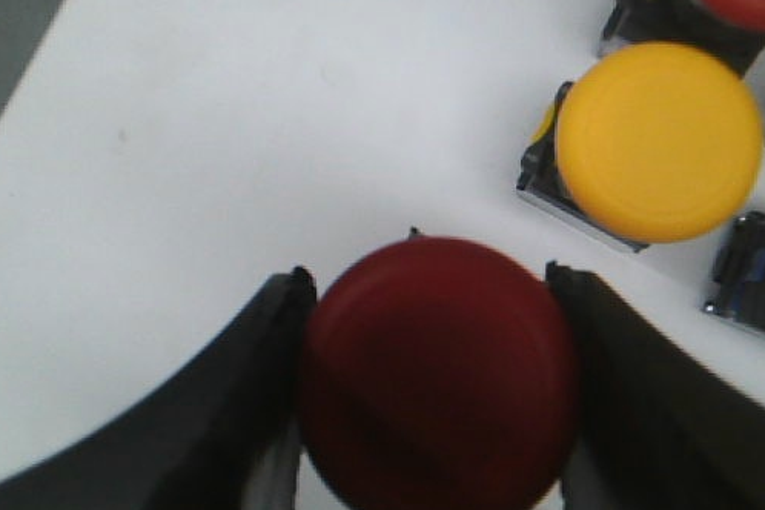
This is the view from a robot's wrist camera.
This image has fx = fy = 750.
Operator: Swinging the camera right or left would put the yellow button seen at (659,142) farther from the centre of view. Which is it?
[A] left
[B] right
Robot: [A]
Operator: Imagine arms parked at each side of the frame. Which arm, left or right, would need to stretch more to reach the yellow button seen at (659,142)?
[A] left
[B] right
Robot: [A]
